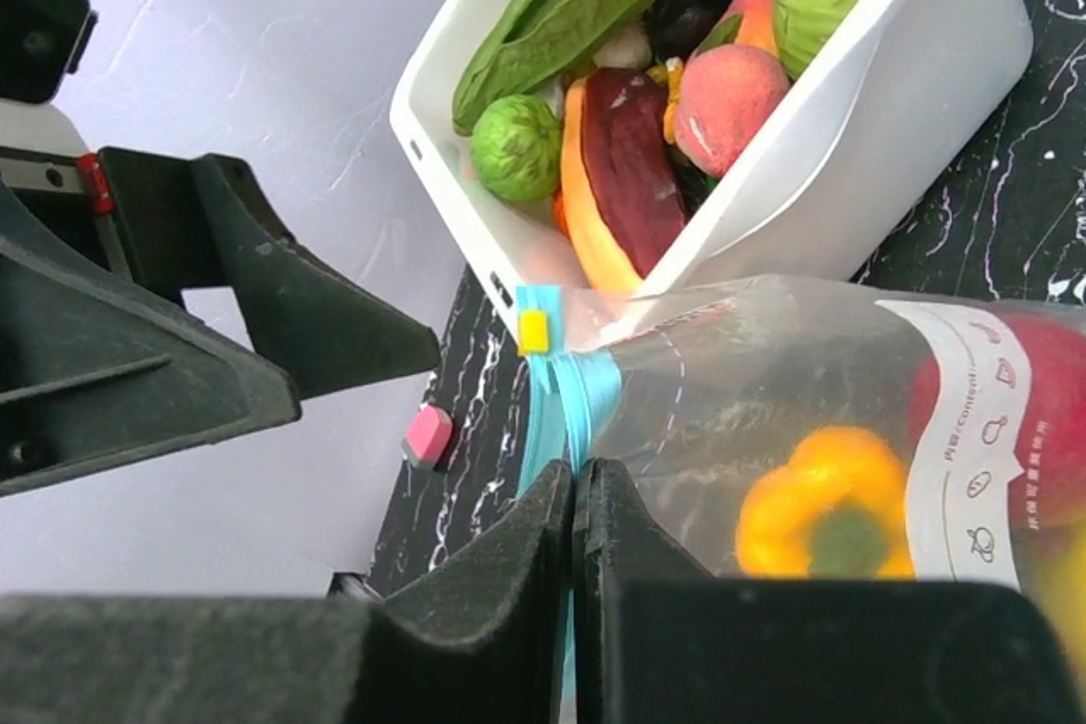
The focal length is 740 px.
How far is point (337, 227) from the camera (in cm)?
70.5
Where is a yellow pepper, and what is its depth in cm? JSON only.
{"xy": [841, 476], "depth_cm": 20.5}
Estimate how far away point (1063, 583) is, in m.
0.248
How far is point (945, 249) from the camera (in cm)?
40.2
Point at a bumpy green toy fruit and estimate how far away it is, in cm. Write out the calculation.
Position in the image: (520, 130)
Endpoints: (516, 96), (516, 201)
Apparent span = 201 - 96 = 105 px
Actual span ≈ 7.1 cm
Distance = focal length · actual span / apparent span = 740 · 7.1 / 105 = 50.0 cm
